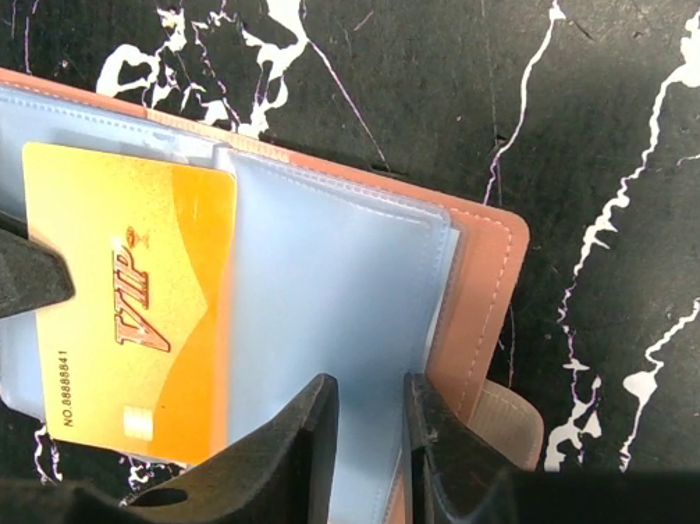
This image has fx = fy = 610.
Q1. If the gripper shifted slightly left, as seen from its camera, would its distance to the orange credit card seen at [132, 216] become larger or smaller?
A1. smaller

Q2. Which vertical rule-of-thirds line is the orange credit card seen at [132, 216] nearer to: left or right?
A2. left

